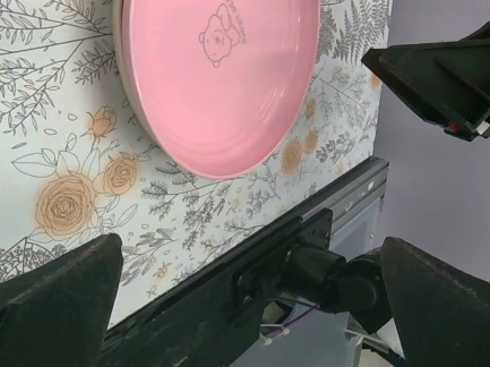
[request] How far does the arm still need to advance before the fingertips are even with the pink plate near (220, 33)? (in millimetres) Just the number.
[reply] 214
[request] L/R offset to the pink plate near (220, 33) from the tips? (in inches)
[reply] 1 left
